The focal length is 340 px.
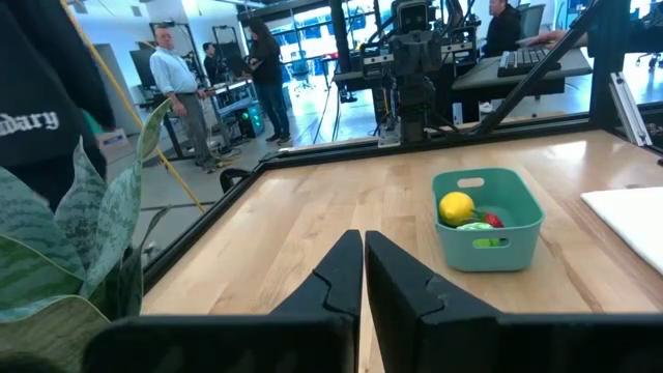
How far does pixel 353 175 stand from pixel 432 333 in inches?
24.43

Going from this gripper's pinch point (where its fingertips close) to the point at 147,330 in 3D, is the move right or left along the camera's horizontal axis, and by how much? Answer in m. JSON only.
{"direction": "left", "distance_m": 0.030}

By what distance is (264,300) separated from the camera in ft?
1.24

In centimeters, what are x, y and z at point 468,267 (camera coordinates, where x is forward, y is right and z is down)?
(34.7, 14.0, 8.1)

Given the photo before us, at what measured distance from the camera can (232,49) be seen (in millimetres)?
4394

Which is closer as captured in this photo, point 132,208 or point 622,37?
point 132,208

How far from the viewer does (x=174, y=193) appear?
334.6 centimetres

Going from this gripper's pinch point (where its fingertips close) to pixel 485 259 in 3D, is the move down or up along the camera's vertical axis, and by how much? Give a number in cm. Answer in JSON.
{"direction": "down", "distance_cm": 5.0}

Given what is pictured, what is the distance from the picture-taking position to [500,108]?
0.67 metres

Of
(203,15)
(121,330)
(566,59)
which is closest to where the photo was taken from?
(121,330)

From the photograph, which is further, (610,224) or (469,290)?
(610,224)

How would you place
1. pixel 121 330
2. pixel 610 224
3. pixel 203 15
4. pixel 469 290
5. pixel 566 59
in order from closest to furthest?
pixel 121 330
pixel 469 290
pixel 610 224
pixel 566 59
pixel 203 15

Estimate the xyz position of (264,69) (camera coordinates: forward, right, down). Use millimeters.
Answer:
(3547, -737, -1271)

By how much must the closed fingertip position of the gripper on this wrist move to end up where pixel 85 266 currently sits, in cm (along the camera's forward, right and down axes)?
(10.1, -16.8, 3.0)

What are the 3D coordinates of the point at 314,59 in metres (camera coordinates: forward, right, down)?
(4.303, -0.255, -1.674)

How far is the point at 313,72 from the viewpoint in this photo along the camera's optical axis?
4.37 m

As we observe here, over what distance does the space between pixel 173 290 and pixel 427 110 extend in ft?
1.89

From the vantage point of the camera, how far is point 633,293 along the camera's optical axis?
288 millimetres

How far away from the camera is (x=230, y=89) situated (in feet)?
13.54

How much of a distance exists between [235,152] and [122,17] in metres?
2.60

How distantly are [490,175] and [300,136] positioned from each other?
3321 millimetres

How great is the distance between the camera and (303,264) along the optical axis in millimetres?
426

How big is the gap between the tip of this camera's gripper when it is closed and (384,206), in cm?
42.7

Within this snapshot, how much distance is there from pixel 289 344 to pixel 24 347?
164 mm

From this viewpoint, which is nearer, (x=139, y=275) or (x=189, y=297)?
(x=139, y=275)

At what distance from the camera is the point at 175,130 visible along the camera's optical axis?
4299mm

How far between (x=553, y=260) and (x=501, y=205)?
10.9 centimetres
